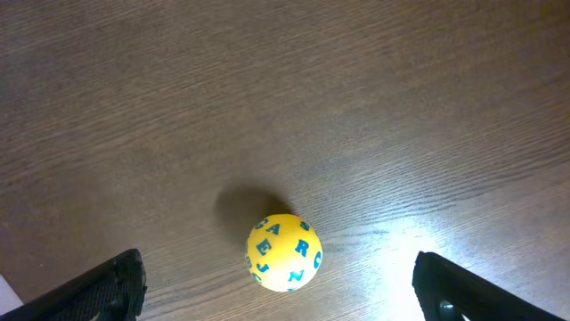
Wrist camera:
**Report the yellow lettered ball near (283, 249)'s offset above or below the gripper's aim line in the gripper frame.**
down: 8.8 centimeters

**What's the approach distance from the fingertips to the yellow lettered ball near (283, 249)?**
10.6 centimeters

